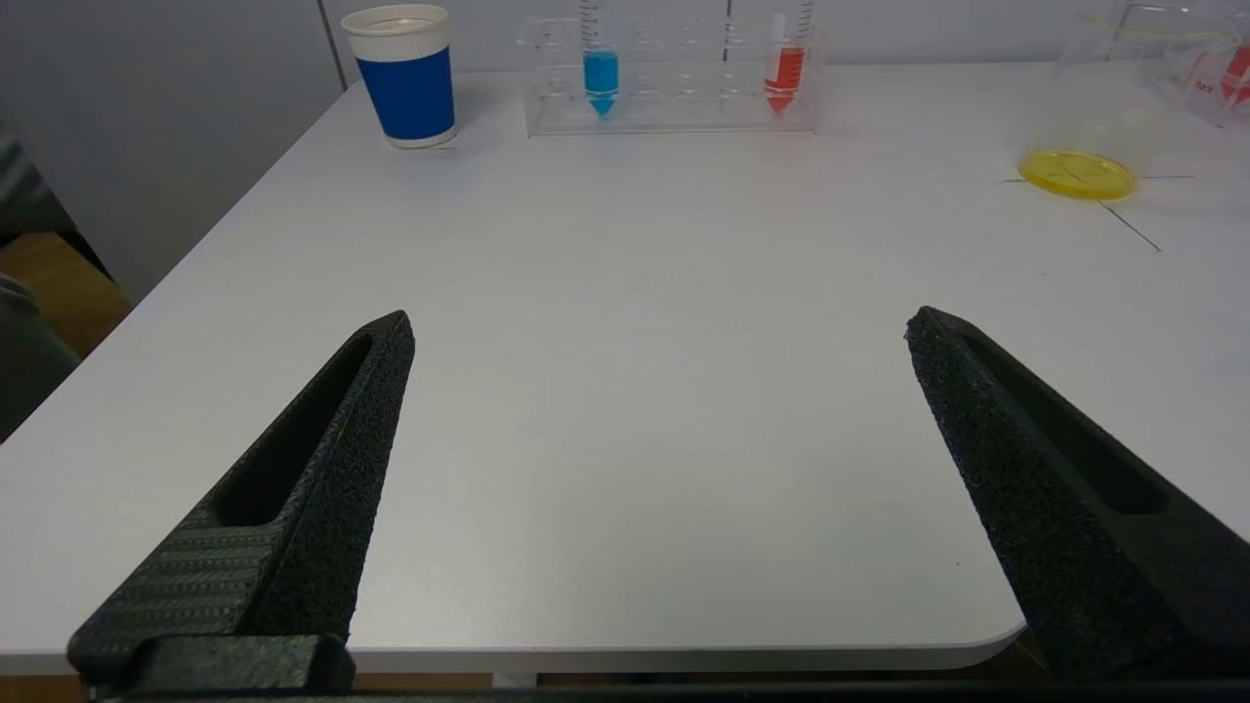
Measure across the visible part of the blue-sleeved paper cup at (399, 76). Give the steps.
True span ≈ 6.4 cm
Opposite edges: (364, 80), (451, 72)
Span in pixels = √((451 - 364)² + (80 - 72)²) = 87 px
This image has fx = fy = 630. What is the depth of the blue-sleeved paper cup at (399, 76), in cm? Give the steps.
Distance = focal length × true span / span in pixels = 630 × 6.4 / 87 = 46.3 cm
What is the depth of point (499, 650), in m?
0.207
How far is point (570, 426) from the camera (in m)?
0.281
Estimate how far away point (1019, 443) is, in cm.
8.6
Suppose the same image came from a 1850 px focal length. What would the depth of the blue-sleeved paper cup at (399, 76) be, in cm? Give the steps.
Distance = focal length × true span / span in pixels = 1850 × 6.4 / 87 = 136.1 cm
